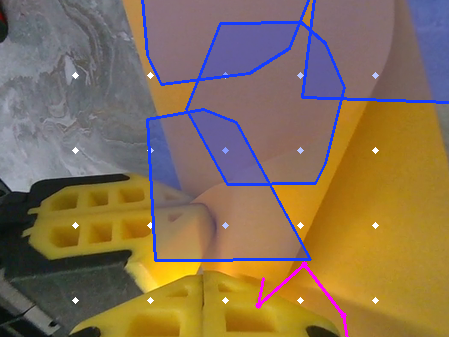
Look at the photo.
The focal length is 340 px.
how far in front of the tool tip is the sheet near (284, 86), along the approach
It's 2.6cm.

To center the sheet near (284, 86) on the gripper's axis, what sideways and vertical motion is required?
Jog 2.3cm to the right and 5.1cm up.

